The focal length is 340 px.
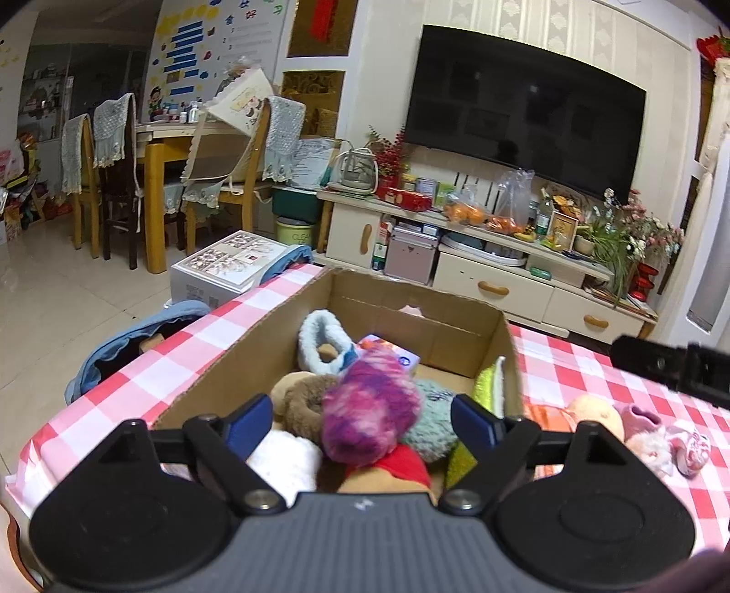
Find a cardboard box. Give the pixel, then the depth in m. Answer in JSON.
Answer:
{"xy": [256, 361], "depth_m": 0.269}

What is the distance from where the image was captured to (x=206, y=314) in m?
0.438

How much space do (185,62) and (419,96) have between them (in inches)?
69.36

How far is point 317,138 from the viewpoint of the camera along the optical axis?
5.305ft

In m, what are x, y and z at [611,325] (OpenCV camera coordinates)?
(1.114, 0.026, 1.241)

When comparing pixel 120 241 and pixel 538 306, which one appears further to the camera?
pixel 120 241

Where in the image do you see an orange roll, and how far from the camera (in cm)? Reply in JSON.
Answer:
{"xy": [552, 417], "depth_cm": 24.2}

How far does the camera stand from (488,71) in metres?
1.190

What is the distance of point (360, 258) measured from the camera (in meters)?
1.552

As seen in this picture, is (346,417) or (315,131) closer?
(346,417)

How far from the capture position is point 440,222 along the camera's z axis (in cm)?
135.1

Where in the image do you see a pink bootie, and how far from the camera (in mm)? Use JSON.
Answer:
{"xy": [643, 413], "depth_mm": 285}

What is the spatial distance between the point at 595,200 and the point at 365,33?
56.42 inches

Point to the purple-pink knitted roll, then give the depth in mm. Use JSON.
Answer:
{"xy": [372, 406], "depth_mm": 189}

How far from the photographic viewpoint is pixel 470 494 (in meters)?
0.061

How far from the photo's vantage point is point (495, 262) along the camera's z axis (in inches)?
52.94

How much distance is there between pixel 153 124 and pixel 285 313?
1557 millimetres

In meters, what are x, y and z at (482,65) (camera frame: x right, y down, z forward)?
(0.551, -1.180, 1.186)

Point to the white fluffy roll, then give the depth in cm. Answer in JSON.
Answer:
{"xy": [285, 461], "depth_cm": 20.5}

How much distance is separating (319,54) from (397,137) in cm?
67.4

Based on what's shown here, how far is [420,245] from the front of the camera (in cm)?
139.9

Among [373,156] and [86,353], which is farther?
[373,156]
